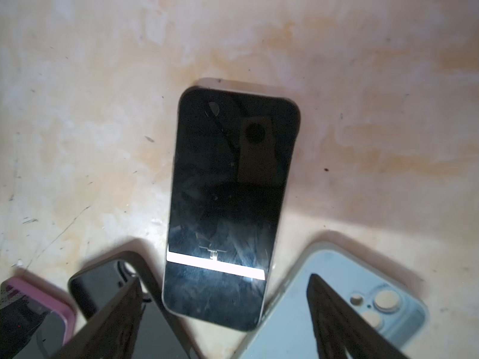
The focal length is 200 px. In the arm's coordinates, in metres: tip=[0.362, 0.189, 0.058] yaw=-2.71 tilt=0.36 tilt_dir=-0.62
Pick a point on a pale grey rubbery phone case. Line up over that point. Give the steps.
Pale grey rubbery phone case: pixel (283, 337)
Going straight down, the gripper lands at: (230, 248)
Offset right in the image ≈ 0.037 m
Offset up in the image ≈ -0.064 m
Image right, in the arm's axes = (cos(yaw), sin(yaw)) = (cos(-2.71), sin(-2.71)) = (-0.908, -0.418)
Image up, in the arm's axes = (-sin(yaw), cos(yaw)) = (0.418, -0.908)
Move = offset right · image right + offset up · image up = 0.037 · (-0.908, -0.418) + (-0.064) · (0.418, -0.908) = (-0.060, 0.043) m
New position = tip + move = (0.362, 0.189) + (-0.060, 0.043) = (0.302, 0.232) m
Distance to move = √((-0.060)² + 0.043²) = 0.074 m
Lined up before moving (within 0.02 m)? 0.074 ≥ 0.02, so no
